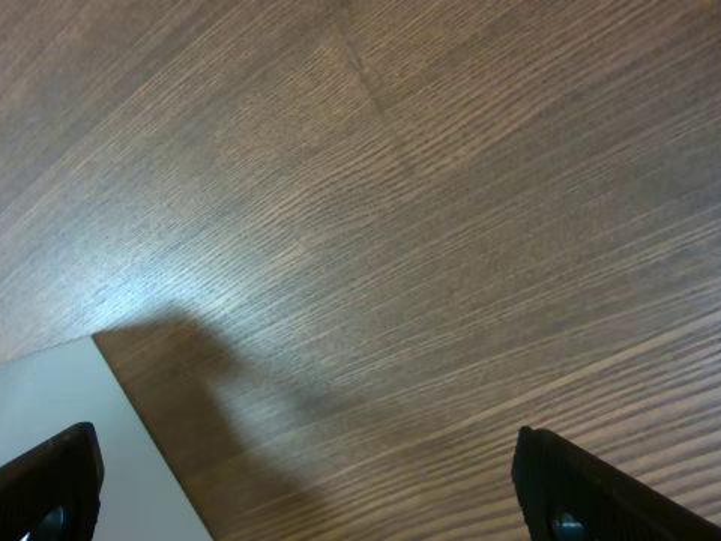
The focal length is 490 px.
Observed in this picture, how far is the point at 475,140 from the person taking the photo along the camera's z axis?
0.25 metres

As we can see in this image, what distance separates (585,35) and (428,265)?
0.13m

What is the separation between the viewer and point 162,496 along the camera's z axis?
0.31 meters

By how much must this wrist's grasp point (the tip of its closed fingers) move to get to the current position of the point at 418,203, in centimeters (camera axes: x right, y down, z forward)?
(3.8, -7.0, 16.9)

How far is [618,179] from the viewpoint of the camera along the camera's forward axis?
23.9 cm

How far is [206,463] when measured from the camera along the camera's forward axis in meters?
0.32

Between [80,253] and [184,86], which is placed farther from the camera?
[80,253]

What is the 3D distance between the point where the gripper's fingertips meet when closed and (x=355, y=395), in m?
0.20

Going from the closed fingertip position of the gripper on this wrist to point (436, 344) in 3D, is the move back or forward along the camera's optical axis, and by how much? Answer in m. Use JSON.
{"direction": "forward", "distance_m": 0.176}

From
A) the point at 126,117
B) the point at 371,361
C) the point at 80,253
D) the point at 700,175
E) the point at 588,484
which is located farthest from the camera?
the point at 80,253

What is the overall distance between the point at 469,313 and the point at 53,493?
0.718 feet

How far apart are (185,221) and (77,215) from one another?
0.09 metres

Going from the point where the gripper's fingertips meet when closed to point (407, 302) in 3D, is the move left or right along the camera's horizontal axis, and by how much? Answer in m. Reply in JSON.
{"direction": "right", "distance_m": 0.034}

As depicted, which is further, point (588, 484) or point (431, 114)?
point (431, 114)

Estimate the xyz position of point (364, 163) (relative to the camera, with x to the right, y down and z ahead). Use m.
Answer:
(0.002, -0.059, 0.268)

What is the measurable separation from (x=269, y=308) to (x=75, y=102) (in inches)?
7.58

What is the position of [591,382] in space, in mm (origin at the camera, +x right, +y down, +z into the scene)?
(115, 56, 253)

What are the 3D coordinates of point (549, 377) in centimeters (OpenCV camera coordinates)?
(9.6, 5.5, 25.8)

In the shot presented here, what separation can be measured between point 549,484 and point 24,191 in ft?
1.24

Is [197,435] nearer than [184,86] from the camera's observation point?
No

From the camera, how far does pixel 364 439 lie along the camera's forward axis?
0.29 meters

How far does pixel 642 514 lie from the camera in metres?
0.06

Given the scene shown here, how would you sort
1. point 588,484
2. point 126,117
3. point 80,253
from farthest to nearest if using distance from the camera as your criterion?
point 80,253 > point 126,117 > point 588,484

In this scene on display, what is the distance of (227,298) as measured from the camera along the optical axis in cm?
29.8

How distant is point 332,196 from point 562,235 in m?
0.12

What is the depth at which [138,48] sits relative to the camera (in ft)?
0.96

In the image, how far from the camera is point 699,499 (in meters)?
0.25
